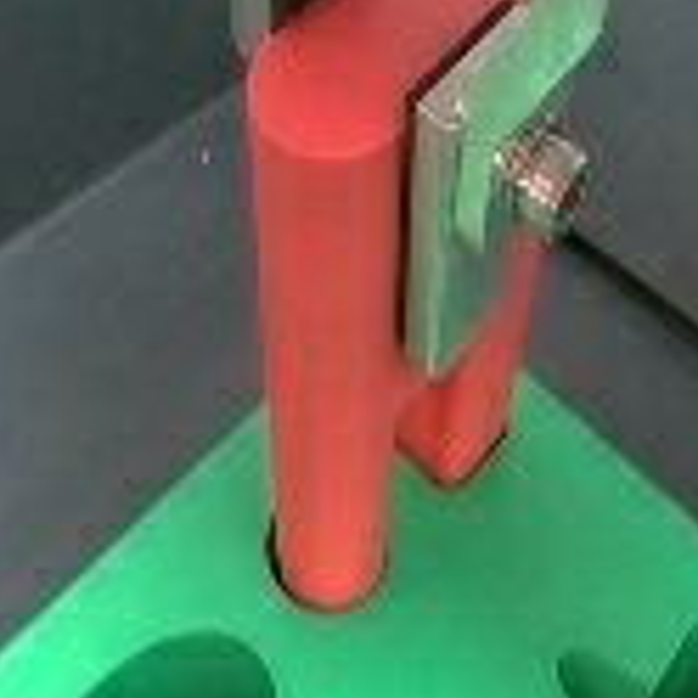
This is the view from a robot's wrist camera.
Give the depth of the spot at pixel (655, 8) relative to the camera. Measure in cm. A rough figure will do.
31 cm
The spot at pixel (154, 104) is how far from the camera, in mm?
343 mm
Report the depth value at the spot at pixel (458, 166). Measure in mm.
114 mm
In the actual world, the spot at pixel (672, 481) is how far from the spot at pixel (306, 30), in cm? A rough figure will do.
19 cm
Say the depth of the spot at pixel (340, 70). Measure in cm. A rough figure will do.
12 cm
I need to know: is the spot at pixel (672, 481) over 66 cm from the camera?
No
